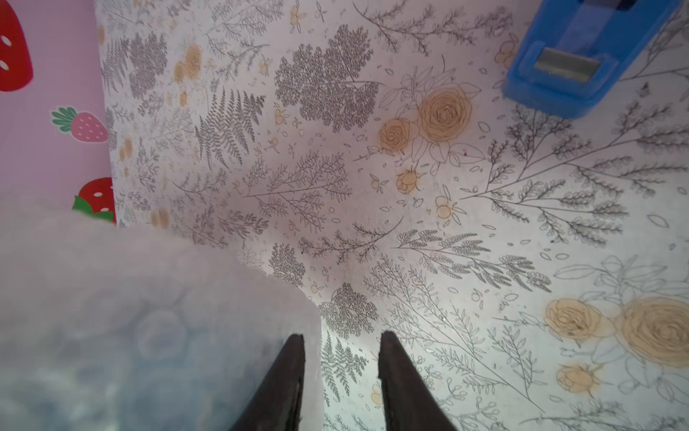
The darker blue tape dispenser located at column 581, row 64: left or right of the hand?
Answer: right
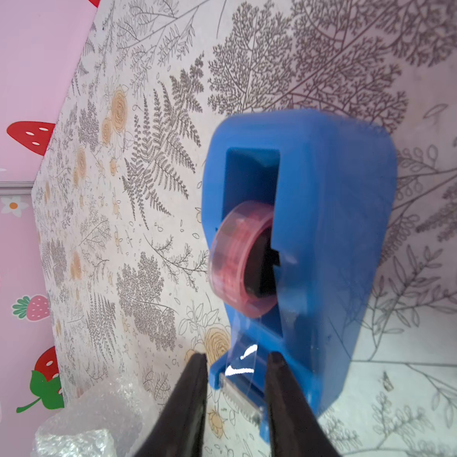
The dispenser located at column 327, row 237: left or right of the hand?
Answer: right
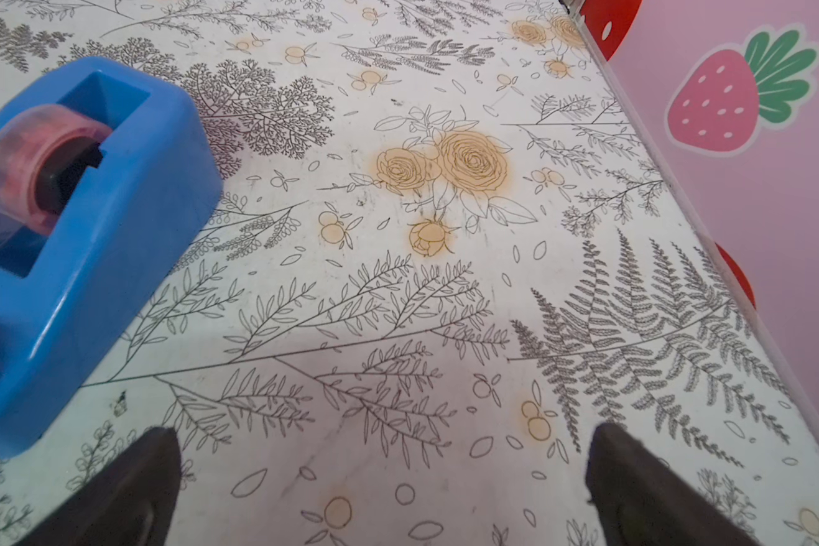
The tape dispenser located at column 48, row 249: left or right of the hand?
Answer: left
